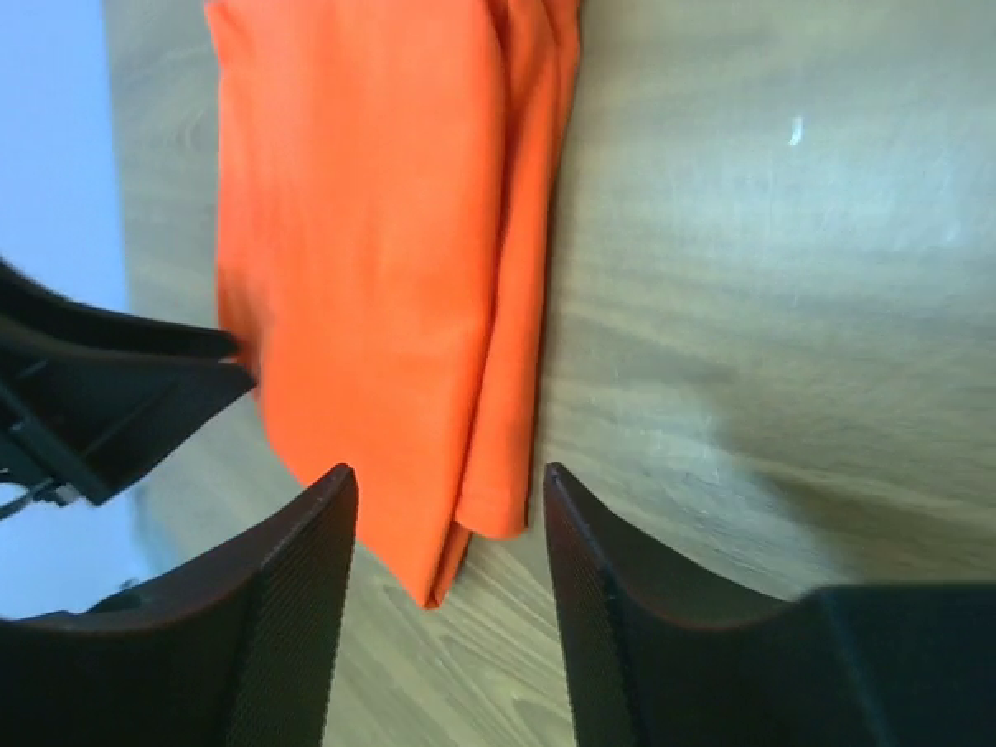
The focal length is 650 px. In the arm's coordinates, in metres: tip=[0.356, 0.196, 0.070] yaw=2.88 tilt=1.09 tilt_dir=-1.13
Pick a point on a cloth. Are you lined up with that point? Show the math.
Cloth: at (393, 124)
Spot straight below the gripper: (605, 444)
Offset right in the image: about -0.059 m
Offset up in the image: about 0.095 m
Image right, in the arm's axes = (cos(yaw), sin(yaw)) = (cos(2.88), sin(2.88)) = (-0.966, 0.259)
Image up, in the arm's axes = (-sin(yaw), cos(yaw)) = (-0.259, -0.966)
Move = offset right * image right + offset up * image up = -0.059 * (-0.966, 0.259) + 0.095 * (-0.259, -0.966) = (0.032, -0.107) m
New position = tip + move = (0.356, 0.196) + (0.032, -0.107) = (0.388, 0.089) m
Length of the move = sqrt(0.032^2 + (-0.107)^2) = 0.112 m
Lined up (within 0.02 m)? 0.112 >= 0.02, so no
